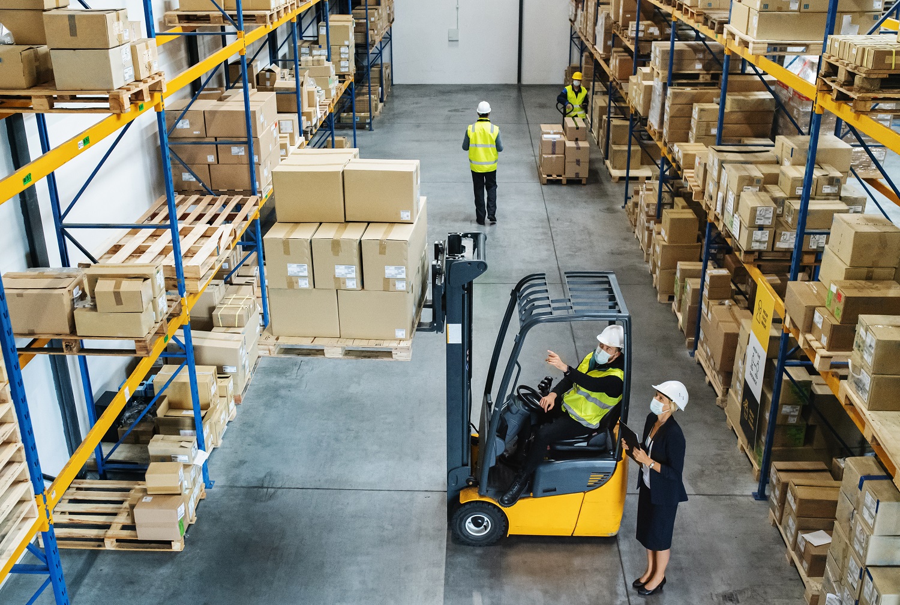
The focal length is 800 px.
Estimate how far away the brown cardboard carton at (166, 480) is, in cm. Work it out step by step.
Endpoints: (145, 477), (183, 477)
True size ≈ 30.5 cm
Apparent size = 183 - 145 = 38 px
Distance = focal length · true size / apparent size = 800 · 30.5 / 38 = 642.1 cm
